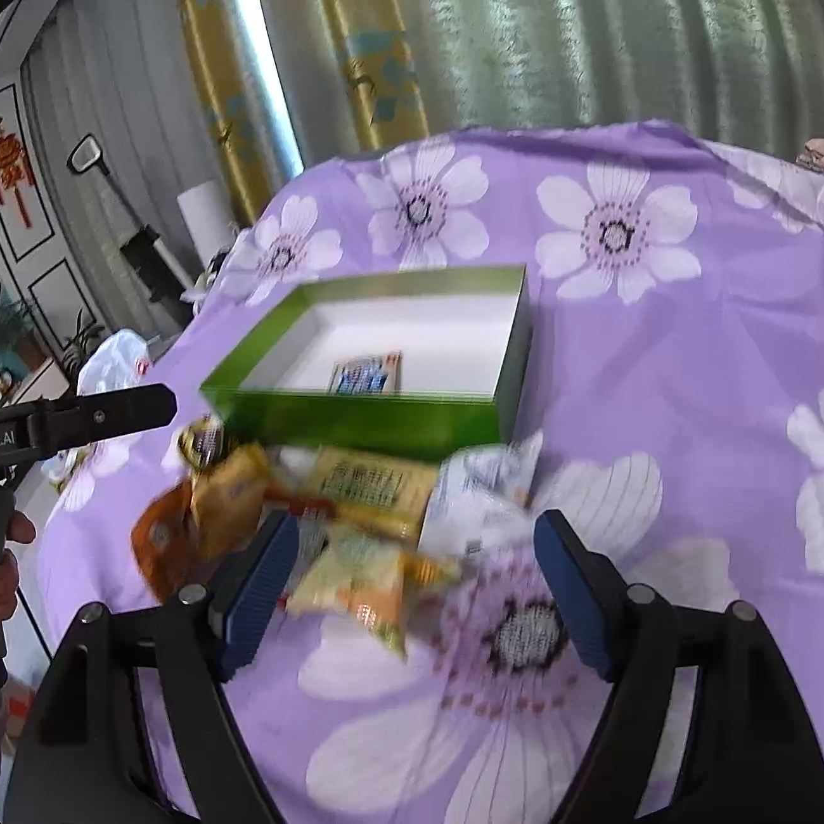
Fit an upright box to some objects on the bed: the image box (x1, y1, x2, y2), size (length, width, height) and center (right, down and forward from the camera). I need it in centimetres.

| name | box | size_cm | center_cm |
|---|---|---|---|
| yellow snack packet | [286, 522, 460, 658] | [8.5, 6.2, 4.0] | [-2.4, 9.7, 19.8] |

